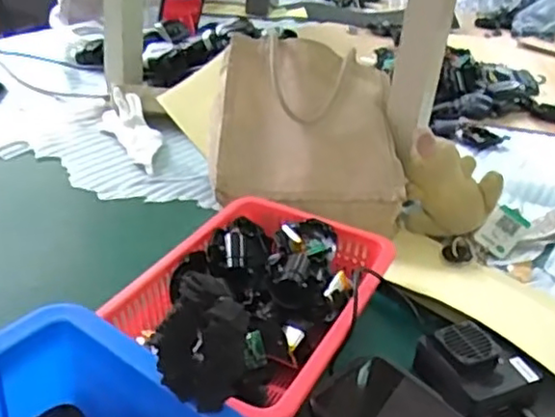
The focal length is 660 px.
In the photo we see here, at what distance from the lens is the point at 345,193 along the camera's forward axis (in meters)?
0.685

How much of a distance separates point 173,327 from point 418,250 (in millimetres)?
374

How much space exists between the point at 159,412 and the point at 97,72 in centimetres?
76.1

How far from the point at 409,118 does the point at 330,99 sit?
9.4cm

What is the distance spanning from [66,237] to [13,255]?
2.23 inches

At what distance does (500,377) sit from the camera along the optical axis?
511mm

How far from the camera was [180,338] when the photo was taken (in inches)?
15.55

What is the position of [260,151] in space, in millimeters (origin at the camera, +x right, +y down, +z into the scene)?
(-18, -61, 702)

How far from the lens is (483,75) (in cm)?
114.8

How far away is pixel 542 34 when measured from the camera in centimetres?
153.5

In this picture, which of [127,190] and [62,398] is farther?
[127,190]

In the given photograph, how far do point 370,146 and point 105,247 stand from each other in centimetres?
31.4

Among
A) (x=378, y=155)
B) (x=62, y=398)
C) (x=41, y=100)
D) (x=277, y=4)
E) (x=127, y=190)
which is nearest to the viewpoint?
(x=62, y=398)

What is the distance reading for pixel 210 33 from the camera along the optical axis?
104.8cm

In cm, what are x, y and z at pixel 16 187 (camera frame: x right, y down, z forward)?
(-30.6, -2.4, 78.2)

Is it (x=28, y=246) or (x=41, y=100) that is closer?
(x=28, y=246)

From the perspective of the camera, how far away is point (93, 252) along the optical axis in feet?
2.408

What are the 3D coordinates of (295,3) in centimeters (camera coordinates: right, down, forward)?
(4.3, -49.4, 158.3)

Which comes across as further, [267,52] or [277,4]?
[277,4]

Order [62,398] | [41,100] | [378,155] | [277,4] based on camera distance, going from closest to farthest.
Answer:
1. [62,398]
2. [378,155]
3. [41,100]
4. [277,4]

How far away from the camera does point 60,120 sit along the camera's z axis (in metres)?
0.915

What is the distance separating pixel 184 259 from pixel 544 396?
0.316 metres

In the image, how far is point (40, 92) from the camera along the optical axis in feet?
3.193
